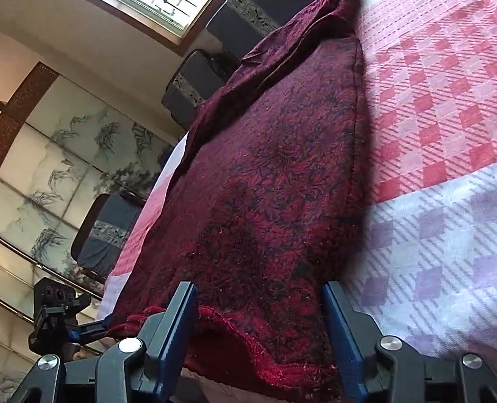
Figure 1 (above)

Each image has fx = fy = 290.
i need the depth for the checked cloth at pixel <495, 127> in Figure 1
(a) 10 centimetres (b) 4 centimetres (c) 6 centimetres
(a)
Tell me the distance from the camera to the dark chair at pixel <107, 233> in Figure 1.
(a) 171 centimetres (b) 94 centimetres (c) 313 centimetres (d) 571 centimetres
(a)
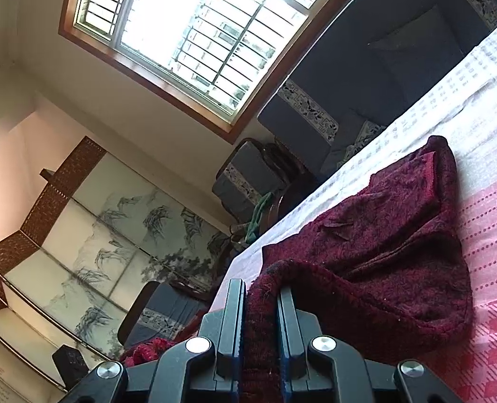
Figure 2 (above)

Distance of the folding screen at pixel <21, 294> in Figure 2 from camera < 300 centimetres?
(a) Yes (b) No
(a)
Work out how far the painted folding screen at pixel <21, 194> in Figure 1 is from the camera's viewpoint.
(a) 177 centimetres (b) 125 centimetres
(a)
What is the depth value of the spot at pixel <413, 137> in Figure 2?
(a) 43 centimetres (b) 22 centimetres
(a)
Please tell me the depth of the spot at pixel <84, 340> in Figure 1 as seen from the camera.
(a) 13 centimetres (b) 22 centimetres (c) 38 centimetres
(c)
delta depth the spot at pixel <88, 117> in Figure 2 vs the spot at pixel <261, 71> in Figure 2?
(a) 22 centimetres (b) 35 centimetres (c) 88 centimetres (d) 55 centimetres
(d)
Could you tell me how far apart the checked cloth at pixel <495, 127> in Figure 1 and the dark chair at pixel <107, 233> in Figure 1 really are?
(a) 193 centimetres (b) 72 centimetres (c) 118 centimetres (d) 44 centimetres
(a)
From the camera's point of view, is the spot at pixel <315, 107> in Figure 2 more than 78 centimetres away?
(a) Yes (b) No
(a)
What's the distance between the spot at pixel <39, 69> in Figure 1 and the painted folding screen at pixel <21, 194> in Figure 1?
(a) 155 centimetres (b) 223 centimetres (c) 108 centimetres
(c)
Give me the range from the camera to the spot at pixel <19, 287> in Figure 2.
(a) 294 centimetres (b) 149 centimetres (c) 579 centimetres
(b)
